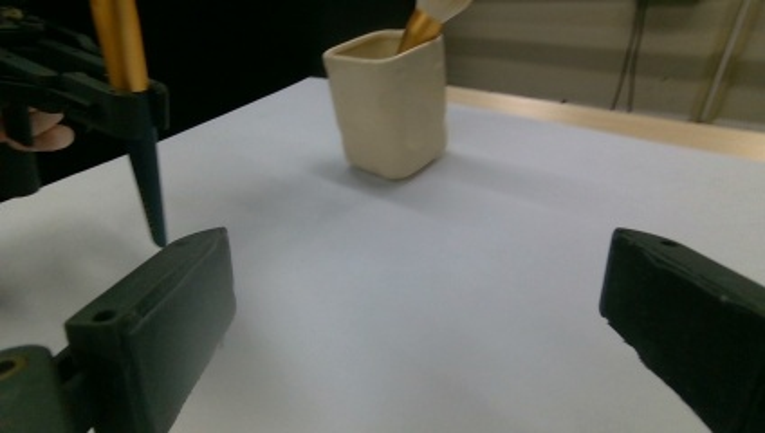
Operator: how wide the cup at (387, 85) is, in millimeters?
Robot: 97
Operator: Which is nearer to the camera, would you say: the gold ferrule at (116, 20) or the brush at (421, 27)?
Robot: gold ferrule
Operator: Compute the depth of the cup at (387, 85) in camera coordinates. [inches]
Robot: 11.6
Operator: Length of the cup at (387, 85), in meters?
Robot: 0.137
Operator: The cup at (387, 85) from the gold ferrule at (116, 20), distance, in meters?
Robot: 0.171
